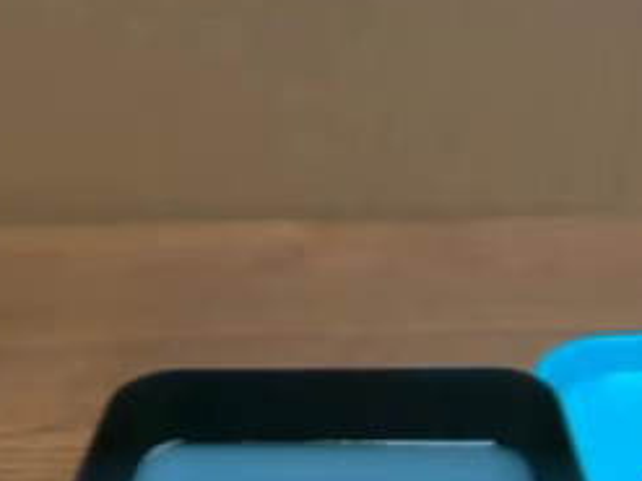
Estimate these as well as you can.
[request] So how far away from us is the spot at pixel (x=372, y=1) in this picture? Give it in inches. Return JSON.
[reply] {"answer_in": 22.7}
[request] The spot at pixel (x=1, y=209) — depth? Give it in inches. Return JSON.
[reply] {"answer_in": 25.6}
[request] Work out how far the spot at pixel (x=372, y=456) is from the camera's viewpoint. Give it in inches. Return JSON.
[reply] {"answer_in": 14.4}
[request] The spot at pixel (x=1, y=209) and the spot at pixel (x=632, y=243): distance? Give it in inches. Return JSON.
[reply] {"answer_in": 18.1}
